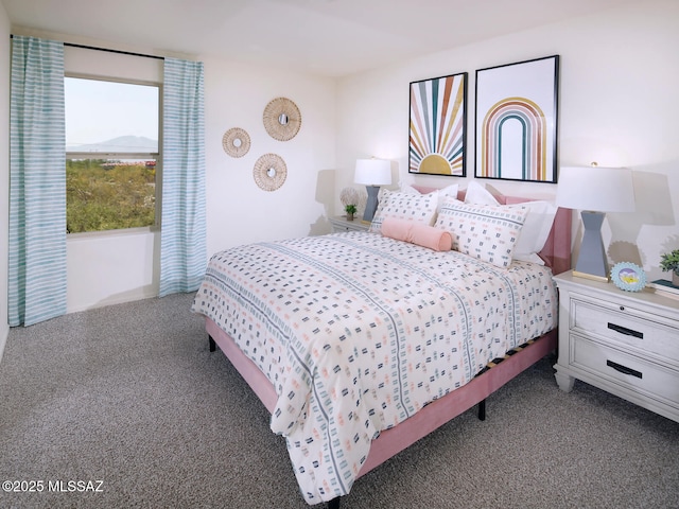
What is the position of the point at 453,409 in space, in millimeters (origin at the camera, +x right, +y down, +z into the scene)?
(586, 799, 2096)

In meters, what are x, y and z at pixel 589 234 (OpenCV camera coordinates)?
(1.56, -0.12, 2.54)

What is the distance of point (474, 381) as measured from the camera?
7.20 feet

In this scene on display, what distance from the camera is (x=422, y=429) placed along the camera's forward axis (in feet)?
6.43

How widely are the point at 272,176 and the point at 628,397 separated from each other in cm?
387

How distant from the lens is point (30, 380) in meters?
2.64

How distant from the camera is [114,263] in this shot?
397 centimetres

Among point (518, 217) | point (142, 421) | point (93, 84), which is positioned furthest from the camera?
point (93, 84)

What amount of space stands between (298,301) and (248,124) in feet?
10.4

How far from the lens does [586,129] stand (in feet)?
9.28

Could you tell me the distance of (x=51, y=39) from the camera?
339cm

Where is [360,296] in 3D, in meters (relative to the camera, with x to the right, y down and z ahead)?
(0.10, 0.21, 2.01)

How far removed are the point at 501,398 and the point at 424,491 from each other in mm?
941

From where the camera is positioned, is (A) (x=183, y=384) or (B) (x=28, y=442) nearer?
(B) (x=28, y=442)

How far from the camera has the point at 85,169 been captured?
3824 mm

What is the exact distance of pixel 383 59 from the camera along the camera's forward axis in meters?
4.11

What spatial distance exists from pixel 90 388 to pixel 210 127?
9.17 feet

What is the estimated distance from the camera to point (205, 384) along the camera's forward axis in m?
2.61

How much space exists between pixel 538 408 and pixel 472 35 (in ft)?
9.16

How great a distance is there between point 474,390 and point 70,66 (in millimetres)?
4087

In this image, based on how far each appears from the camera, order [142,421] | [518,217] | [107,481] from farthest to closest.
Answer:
[518,217], [142,421], [107,481]

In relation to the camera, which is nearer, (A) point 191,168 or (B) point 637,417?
(B) point 637,417

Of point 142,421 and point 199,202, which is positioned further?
point 199,202
